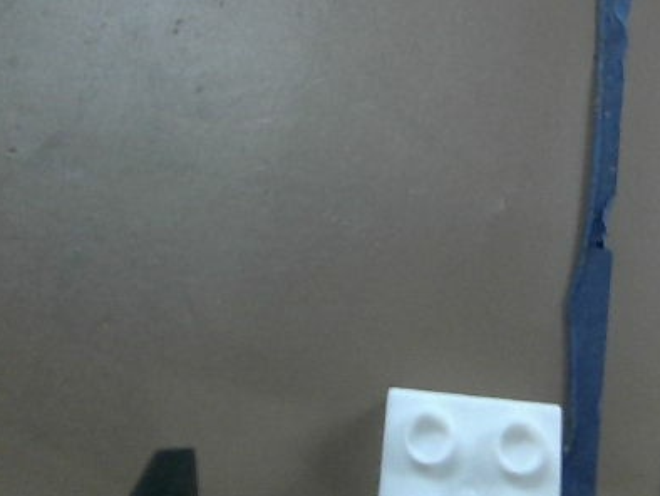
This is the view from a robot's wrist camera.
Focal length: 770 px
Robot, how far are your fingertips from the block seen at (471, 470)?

Something like 1 in.

